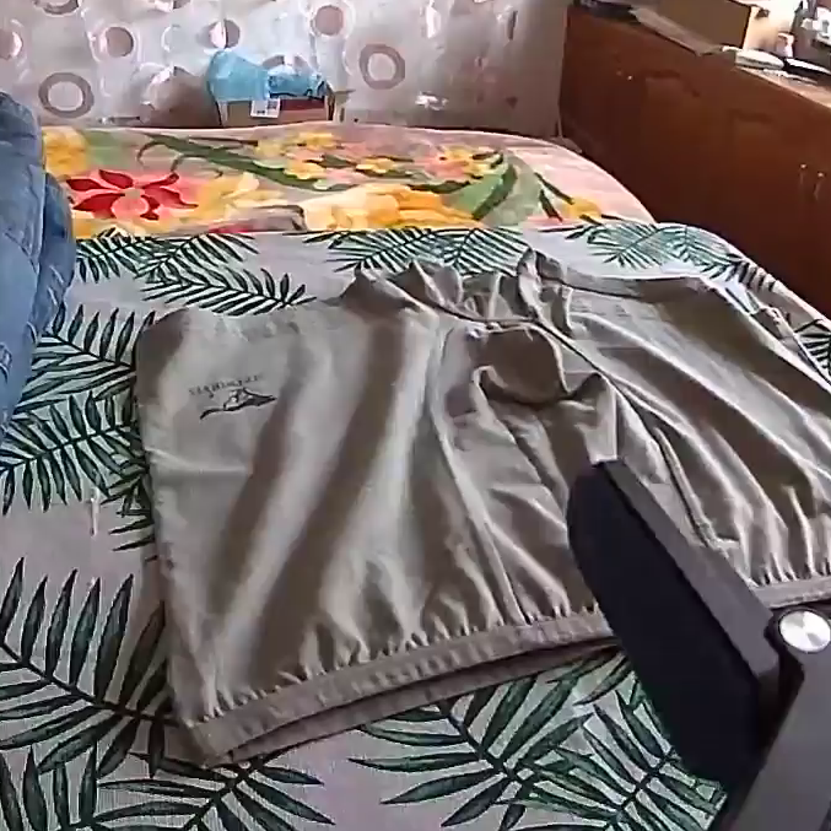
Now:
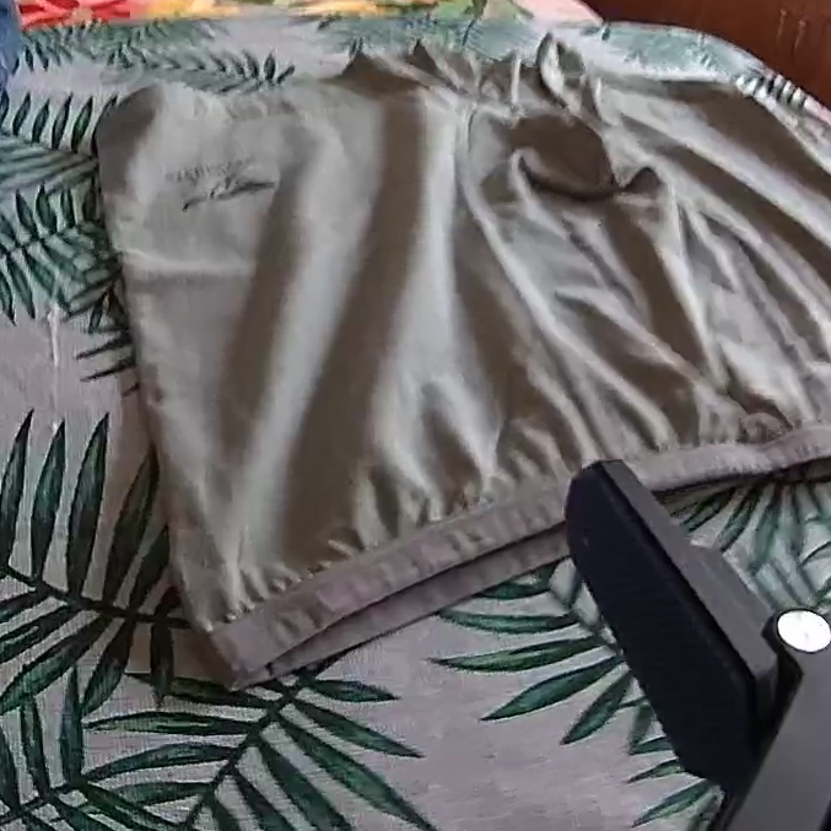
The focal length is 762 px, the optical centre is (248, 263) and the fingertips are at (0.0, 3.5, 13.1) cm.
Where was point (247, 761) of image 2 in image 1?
[209, 816]
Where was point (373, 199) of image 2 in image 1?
[353, 412]
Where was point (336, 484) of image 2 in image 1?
[291, 633]
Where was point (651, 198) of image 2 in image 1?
[592, 403]
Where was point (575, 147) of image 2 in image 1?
[532, 361]
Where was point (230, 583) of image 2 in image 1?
[208, 696]
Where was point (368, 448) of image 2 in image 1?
[317, 609]
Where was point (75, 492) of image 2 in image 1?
[104, 629]
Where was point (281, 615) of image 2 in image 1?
[242, 720]
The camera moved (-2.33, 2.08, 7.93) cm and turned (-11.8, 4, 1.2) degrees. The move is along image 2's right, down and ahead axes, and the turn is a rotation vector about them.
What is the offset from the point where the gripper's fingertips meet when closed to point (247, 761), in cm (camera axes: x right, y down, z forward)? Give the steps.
In image 1: (209, 816)
Lens distortion: too large to triangulate
Depth: about 14.0 cm
Right of the camera: about 0.0 cm
Down from the camera: about 10.8 cm
From the fingertips = (right, down, depth) - fingertips = (0.0, 10.8, 14.0) - (0.0, 3.5, 13.1) = (0.0, 7.3, 0.9) cm
Is that point where the fingertips would close? no
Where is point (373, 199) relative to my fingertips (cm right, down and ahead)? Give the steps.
In image 1: (353, 412)
Lens distortion: small
Corrected for the turn = (353, 412) rotated by (11.8, -4, -1.2) degrees = (299, 251)
Disparity in x = 299 - 373 = -74 px
Pixels from centre = 299 - 248 = 51 px
Depth = (focal length * move right - pixels from centre * move ahead) / disparity = (762 * (-2.33) - 51 * 7.93) / (-74) = (-1775.46 - 404.43) / (-74) = -2179.89 / (-74) = 29.5 cm
Right of the camera = (x - centre x) * depth / focal length = (373 - 248) * 29.5 / 762 = 4.8 cm
Down from the camera = (y - centre y) * depth / focal length = (199 - 263) * 29.5 / 762 = -2.5 cm
From the fingertips = (right, down, depth) - fingertips = (4.8, -2.5, 29.5) - (0.0, 3.5, 13.1) = (4.8, -6.0, 16.4) cm
Is that point where the fingertips would close? no
